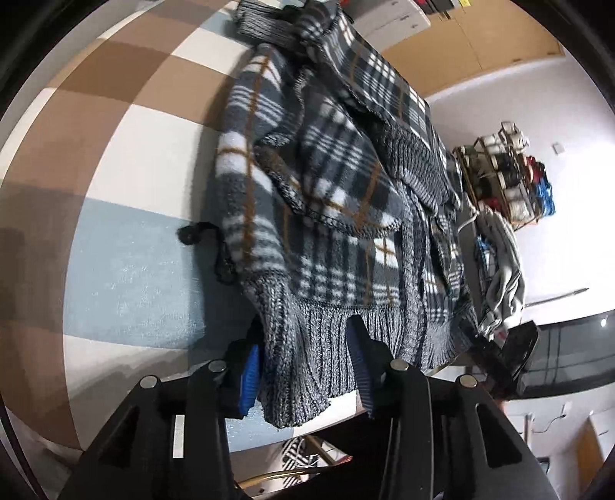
> I'm checking: the dark plaid fleece jacket at column 331, row 200 further than 20 cm from the camera? Write 1 for yes and 0 for no.
0
> Please tell me the depth of the surface at column 165, row 159 as seen from the camera.
Close to 8.9 cm.
> how far away is the surface at column 492, row 301 from the camera in this shot
That's 32.7 cm.
> What's the camera depth reading for the surface at column 395, row 294?
18.3 cm or so.
> Estimate the distance that separates the dark plaid fleece jacket at column 331, row 200 and the surface at column 483, row 285.
Straight line: 39.9 cm.
> Where along the depth axis is the surface at column 467, row 204, counting from the camera?
Estimated at 41.4 cm.
> Distance of the surface at column 483, row 285 from the lens?
About 35.5 cm.
